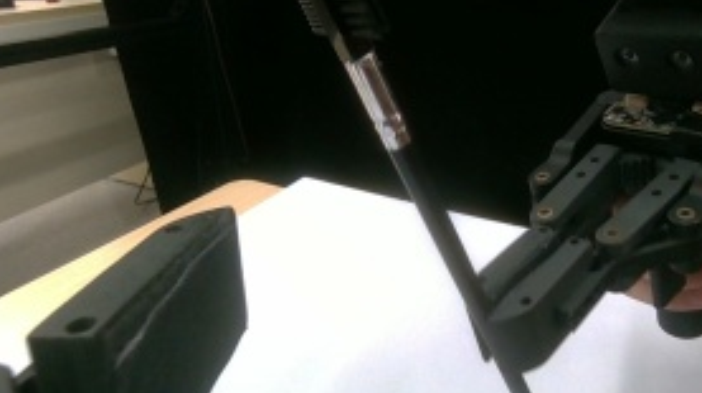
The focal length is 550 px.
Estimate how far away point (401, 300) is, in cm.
41.8
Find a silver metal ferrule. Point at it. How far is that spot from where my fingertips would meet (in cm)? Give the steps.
Where the fingertips would meet: at (477, 226), depth ≈ 11.2 cm
Silver metal ferrule: at (363, 67), depth ≈ 10.0 cm
Forward = object depth - fingertip depth = 10.0 - 11.2 = -1.2 cm
Right of the fingertips ≈ -2.2 cm
Down from the fingertips ≈ -3.0 cm
Total distance = √(forward² + right² + down²) = √((-1.2)² + (-2.2)² + (-3.0)²) = 3.9 cm
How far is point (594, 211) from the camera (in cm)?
19.2
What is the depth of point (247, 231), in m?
0.506
